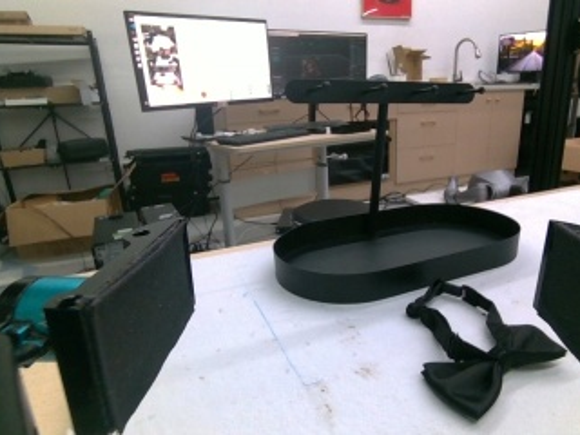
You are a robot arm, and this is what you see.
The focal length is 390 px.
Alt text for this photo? A robot gripper's view of a black bow tie and a black oval tray stand on a white table in a workshop.
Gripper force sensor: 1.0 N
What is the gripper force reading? The gripper force sensor reads 1.0 N.
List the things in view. Bow tie, oval tray with stand, gripper fingers, monitors, desk, shelves, cardboard box, cabinets, faucet
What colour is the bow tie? The bow tie is black.
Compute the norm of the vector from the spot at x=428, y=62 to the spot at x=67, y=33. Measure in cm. 272 cm
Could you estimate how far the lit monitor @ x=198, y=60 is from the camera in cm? 168 cm
